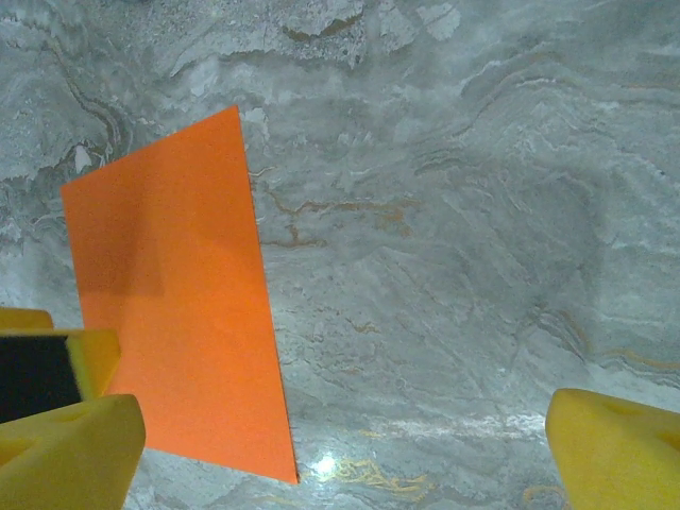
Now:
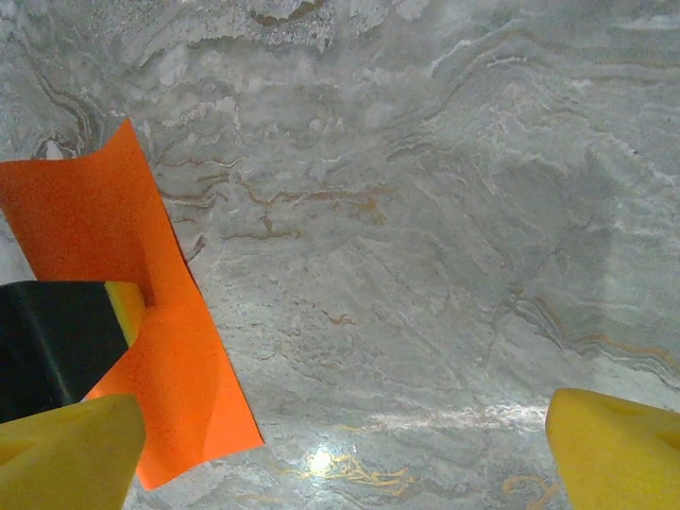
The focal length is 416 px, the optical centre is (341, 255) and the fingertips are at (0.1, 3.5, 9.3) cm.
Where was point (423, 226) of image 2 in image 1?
[449, 239]
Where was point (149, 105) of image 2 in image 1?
[179, 114]
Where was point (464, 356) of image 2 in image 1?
[487, 366]
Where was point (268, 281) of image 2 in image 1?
[292, 287]
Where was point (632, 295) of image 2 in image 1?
[656, 312]
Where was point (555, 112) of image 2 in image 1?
[582, 132]
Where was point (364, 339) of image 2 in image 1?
[388, 347]
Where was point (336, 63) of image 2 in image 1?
[366, 79]
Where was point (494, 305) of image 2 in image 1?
[518, 317]
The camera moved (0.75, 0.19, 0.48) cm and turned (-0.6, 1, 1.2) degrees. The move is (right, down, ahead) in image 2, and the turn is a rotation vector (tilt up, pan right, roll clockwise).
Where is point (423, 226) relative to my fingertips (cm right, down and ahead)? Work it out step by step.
Same point in image 1: (449, 239)
Lens distortion: small
With the camera's turn undone = (449, 239) rotated by (0.6, -1, -1.2) degrees = (441, 233)
Parallax in x = 441 - 423 = 18 px
Pixels from centre = 441 - 341 = 100 px
Depth = (focal length * move right - pixels from centre * move ahead) / parallax = (416 * 0.75 - 100 * 0.48) / 18 = (312 - 48) / 18 = 264 / 18 = 14.7 cm
Right of the camera = (x - centre x) * depth / focal length = (423 - 341) * 14.7 / 416 = 2.9 cm
Down from the camera = (y - centre y) * depth / focal length = (226 - 255) * 14.7 / 416 = -1.0 cm
Offset = (right, down, depth) - fingertips = (2.9, -1.0, 14.7) - (0.1, 3.5, 9.3) = (2.8, -4.5, 5.4) cm
Between the fingers? no
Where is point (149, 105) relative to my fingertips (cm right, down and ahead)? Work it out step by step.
Same point in image 1: (179, 114)
Lens distortion: small
With the camera's turn undone = (179, 114) rotated by (0.6, -1, -1.2) degrees = (167, 112)
Parallax in x = 167 - 149 = 18 px
Pixels from centre = 167 - 341 = -174 px
Depth = (focal length * move right - pixels from centre * move ahead) / parallax = (416 * 0.75 - (-174) * 0.48) / 18 = (312 - (-83.52)) / 18 = 395.52 / 18 = 22.0 cm
Right of the camera ≈ -10.3 cm
Down from the camera ≈ -8.0 cm
Offset = (right, down, depth) - fingertips = (-10.3, -8.0, 22.0) - (0.1, 3.5, 9.3) = (-10.4, -11.5, 12.7) cm
Between the fingers? no
